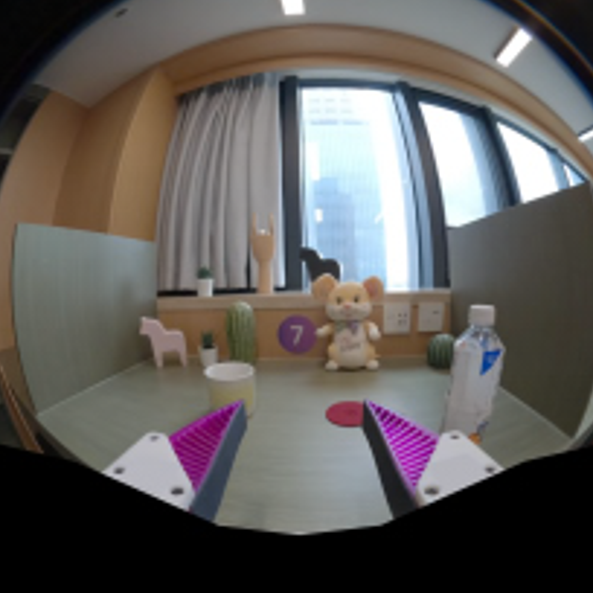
> What's the depth to the grey table at [265, 417]?
about 42.2 cm
> Which is closer: the pink coaster at [344, 414], the bottle at [475, 376]?
the bottle
> Less than 9.3 cm between the lens and point [382, 513]? Yes or no?
no
> Could you estimate how far point [172, 236] is from the camera?
about 103.7 cm
